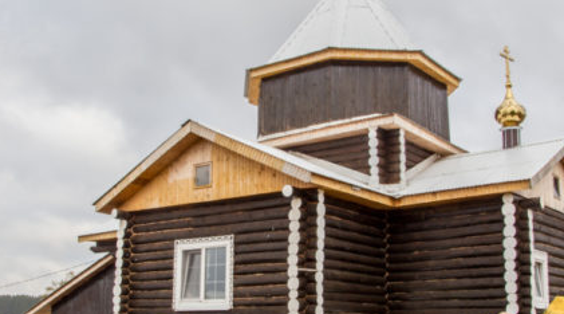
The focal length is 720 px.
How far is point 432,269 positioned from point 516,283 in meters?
1.91

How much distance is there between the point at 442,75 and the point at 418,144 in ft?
7.51

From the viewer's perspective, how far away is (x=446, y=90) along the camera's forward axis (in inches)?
821

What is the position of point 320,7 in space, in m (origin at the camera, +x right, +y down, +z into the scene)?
(1.15, -4.44, 21.81)

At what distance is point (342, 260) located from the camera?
1514cm

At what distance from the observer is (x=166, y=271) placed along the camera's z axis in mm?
16368

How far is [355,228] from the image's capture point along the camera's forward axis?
15.7 metres

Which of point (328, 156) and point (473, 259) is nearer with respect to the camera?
point (473, 259)

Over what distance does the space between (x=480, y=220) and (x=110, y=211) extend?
876 cm

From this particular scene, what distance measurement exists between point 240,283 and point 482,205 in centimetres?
540

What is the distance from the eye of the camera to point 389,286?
53.6 ft

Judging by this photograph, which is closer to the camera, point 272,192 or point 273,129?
point 272,192

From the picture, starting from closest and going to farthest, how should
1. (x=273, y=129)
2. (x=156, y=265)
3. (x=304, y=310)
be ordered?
(x=304, y=310) → (x=156, y=265) → (x=273, y=129)

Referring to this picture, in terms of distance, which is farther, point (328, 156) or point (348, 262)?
point (328, 156)

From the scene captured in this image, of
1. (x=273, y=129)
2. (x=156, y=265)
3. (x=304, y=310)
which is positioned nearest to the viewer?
(x=304, y=310)

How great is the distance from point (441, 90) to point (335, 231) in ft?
24.0

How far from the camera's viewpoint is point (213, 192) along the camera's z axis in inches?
621

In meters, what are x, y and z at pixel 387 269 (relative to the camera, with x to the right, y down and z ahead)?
(2.43, 2.57, 16.47)

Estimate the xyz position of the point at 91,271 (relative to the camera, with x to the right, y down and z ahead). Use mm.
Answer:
(-5913, 3560, 22054)

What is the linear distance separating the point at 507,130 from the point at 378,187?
5.79 m

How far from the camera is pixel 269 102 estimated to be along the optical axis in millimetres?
20005

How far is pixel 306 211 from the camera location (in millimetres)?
14461

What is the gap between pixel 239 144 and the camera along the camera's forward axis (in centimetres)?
1516
